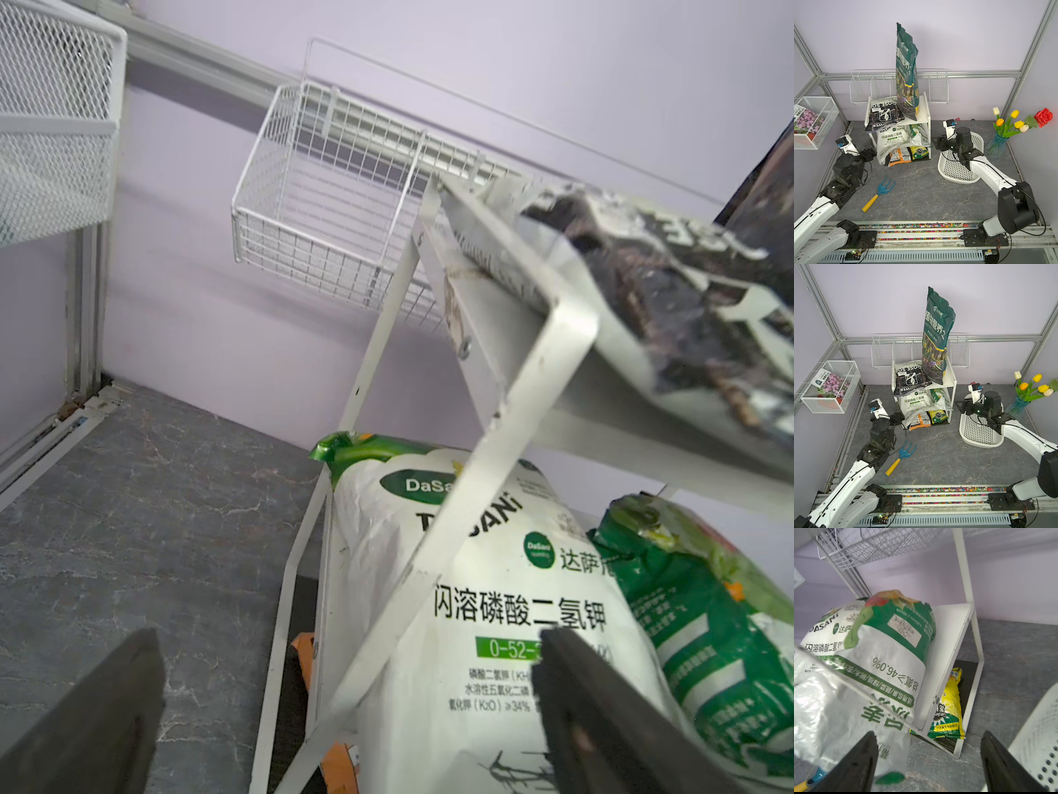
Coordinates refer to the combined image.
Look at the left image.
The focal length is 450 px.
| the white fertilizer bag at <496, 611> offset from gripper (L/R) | 7 cm right |
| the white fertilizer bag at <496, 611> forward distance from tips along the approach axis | 9 cm |
